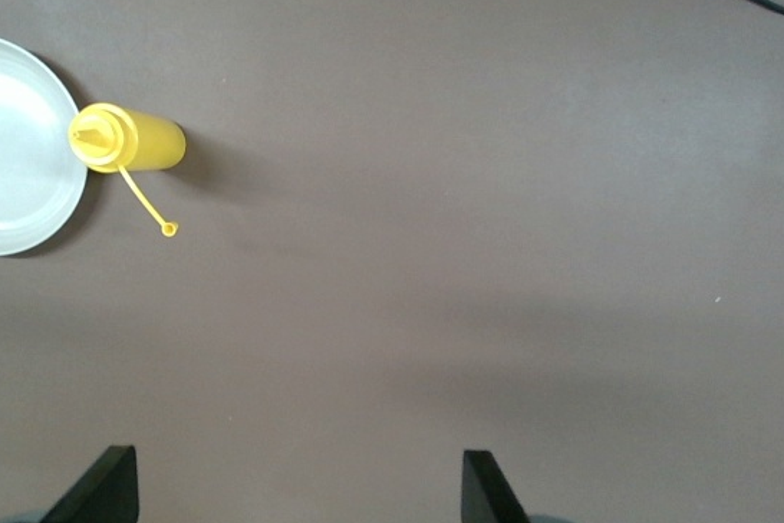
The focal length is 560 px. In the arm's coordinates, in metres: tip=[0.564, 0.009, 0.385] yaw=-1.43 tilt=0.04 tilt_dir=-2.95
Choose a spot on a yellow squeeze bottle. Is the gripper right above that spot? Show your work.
Yellow squeeze bottle: pixel (115, 141)
Where the gripper would land: (325, 258)
Error right in the image ~ -0.140 m
Error up in the image ~ 0.108 m
Image right, in the arm's axes = (cos(yaw), sin(yaw)) = (cos(-1.43), sin(-1.43)) = (0.140, -0.990)
Image up, in the arm's axes = (-sin(yaw), cos(yaw)) = (0.990, 0.140)
Move = error right * image right + error up * image up = -0.140 * (0.140, -0.990) + 0.108 * (0.990, 0.140) = (0.087, 0.154) m
New position = tip + move = (0.564, 0.009) + (0.087, 0.154) = (0.651, 0.163) m
Distance to move = sqrt(0.087**2 + 0.154**2) = 0.177 m
Lined up (within 0.02 m)? 0.177 >= 0.02, so no
